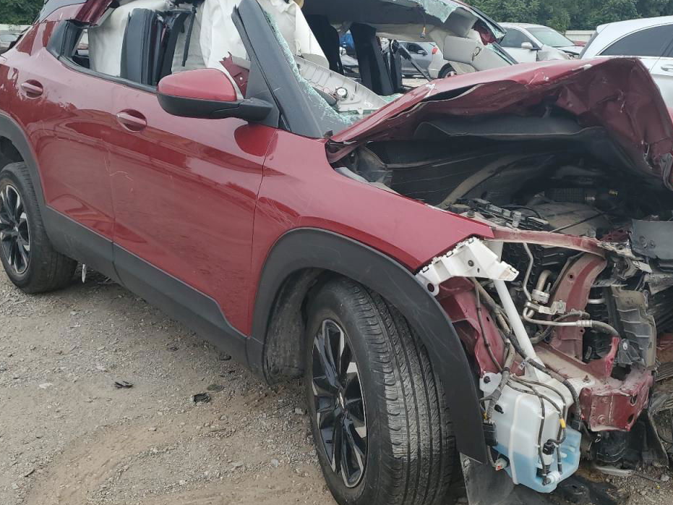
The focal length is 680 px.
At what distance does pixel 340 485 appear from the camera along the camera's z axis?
7.49 ft

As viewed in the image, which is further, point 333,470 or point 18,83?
point 18,83

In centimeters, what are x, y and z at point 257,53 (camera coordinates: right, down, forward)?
(-29, -73, 251)

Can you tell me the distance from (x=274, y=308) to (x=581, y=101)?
127cm

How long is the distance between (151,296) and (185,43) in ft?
3.66

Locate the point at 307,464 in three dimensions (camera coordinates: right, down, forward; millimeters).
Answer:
(-108, 808, 2634)

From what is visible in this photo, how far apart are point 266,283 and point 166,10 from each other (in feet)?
4.54

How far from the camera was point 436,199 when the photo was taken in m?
2.43

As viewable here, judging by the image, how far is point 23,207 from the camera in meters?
4.05

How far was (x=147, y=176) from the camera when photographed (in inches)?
114

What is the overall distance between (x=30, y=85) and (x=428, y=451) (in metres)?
2.97

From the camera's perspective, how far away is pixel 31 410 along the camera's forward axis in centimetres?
309

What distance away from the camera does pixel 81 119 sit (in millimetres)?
3306

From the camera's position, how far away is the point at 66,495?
8.26 feet

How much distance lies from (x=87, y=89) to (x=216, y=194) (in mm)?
1189

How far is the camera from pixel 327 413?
93.8 inches

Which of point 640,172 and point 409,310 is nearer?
point 409,310

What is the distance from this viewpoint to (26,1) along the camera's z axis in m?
38.5

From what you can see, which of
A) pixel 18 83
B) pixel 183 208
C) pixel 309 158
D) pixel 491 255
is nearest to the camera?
pixel 491 255

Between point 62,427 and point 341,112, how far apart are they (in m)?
1.77

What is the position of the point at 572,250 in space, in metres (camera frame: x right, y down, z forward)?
(0.75, -0.01, 2.12)

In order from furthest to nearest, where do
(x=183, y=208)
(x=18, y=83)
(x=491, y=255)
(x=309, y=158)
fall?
1. (x=18, y=83)
2. (x=183, y=208)
3. (x=309, y=158)
4. (x=491, y=255)
